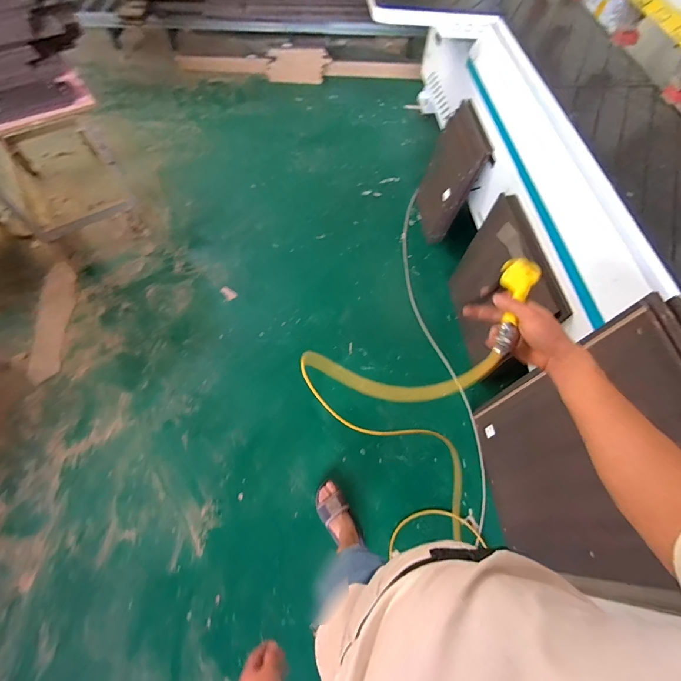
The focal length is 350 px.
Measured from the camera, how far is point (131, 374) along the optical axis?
165.5cm

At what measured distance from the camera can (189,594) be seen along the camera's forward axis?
1250mm

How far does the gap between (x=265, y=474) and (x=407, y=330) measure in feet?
3.132

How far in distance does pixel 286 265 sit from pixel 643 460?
1.830 meters

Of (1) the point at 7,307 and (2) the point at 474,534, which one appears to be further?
(1) the point at 7,307

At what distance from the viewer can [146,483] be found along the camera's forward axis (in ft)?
4.599

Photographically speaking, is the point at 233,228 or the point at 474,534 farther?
the point at 233,228

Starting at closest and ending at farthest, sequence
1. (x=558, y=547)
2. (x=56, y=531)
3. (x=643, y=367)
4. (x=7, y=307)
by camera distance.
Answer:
(x=643, y=367)
(x=558, y=547)
(x=56, y=531)
(x=7, y=307)

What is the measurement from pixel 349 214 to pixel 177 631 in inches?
82.96

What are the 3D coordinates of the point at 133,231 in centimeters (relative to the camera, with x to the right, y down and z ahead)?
(-125.5, -65.7, 208.9)

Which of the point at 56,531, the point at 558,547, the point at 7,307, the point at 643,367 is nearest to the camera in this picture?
the point at 643,367

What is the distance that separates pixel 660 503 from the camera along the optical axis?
15.49 inches

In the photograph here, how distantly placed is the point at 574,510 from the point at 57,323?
2.293 m

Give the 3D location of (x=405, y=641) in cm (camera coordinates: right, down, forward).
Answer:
(6.2, 28.7, 32.9)

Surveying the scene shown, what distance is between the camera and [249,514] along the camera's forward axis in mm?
1384

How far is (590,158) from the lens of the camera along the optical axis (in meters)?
1.156

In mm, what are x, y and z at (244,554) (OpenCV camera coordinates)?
(-368, 821, 1321)

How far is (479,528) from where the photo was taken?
1367 millimetres

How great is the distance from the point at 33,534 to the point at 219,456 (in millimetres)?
711

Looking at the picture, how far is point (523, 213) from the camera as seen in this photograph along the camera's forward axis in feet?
4.563

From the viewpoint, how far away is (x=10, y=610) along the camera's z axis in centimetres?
122.1

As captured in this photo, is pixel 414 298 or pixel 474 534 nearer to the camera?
pixel 474 534

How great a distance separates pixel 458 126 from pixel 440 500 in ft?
5.836
